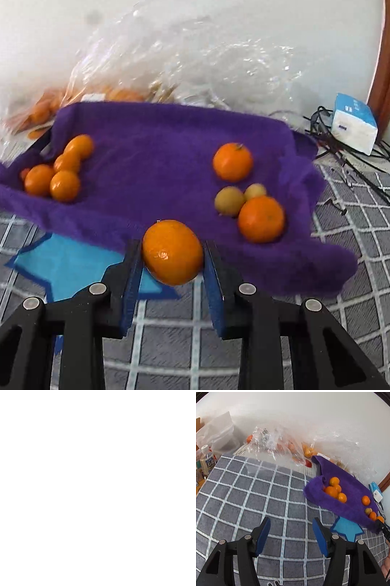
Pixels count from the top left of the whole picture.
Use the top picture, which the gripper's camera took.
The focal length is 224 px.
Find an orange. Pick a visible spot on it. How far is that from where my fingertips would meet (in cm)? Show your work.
Where the fingertips would meet: at (174, 251), depth ≈ 12.9 cm
Orange: at (173, 251), depth ≈ 10.3 cm
Ahead = object depth − fingertip depth = 10.3 − 12.9 = -2.6 cm
Right of the fingertips ≈ -0.1 cm
Down from the fingertips ≈ -0.7 cm
Total distance = √(ahead² + right² + down²) = √((-2.6)² + (-0.1)² + (-0.7)²) = 2.7 cm
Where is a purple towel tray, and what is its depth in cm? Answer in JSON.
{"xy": [161, 147], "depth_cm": 28.5}
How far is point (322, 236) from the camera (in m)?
0.183
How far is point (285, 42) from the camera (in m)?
0.326
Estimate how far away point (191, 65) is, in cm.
33.7
